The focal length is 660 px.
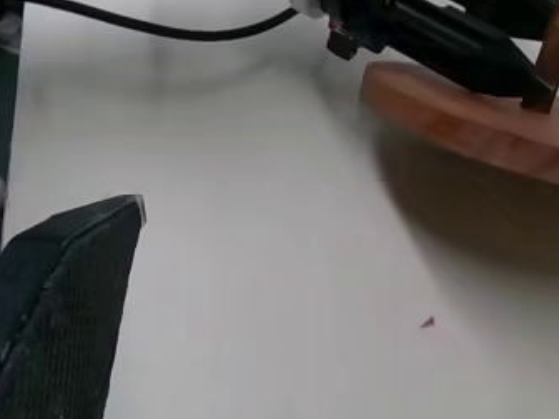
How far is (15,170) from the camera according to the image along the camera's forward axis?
12.33 inches

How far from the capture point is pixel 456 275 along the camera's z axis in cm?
25.6

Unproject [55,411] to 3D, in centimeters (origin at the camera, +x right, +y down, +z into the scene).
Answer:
(-2.4, 2.1, 7.2)

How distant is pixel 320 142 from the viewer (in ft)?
1.017

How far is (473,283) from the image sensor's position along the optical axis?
0.253 metres

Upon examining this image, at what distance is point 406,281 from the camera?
0.839 feet

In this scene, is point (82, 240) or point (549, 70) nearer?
point (82, 240)

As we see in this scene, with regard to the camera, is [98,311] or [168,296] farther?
[168,296]

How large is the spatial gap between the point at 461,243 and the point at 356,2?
106 mm

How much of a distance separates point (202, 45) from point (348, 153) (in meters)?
0.116

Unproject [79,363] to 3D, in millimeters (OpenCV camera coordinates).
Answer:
(-23, 18, 79)

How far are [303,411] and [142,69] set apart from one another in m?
0.207

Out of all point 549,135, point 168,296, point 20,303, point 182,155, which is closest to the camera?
point 20,303

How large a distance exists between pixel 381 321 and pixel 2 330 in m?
0.196

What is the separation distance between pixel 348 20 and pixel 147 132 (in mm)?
117

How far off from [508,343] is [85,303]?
0.635 ft

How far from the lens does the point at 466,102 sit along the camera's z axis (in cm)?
22.9

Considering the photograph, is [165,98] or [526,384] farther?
[165,98]

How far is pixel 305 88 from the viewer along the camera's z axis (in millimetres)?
335

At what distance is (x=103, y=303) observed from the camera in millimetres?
88

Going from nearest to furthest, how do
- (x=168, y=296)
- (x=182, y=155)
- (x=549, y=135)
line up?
(x=549, y=135) → (x=168, y=296) → (x=182, y=155)

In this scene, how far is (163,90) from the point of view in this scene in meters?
0.341

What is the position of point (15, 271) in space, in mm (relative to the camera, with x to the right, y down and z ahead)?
(-28, 7, 73)
